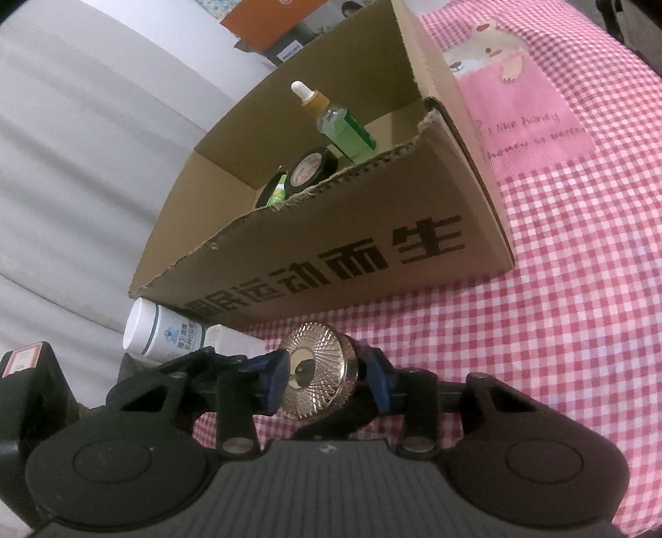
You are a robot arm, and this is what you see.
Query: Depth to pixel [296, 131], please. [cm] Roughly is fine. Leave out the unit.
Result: 31
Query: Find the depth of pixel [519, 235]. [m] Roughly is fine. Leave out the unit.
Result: 0.15
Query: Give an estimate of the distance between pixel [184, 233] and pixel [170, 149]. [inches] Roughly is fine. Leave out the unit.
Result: 45
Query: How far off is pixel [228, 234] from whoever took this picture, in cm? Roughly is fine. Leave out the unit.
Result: 13
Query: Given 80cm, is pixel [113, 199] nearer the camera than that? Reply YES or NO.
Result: NO
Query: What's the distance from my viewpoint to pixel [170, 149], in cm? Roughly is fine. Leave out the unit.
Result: 116
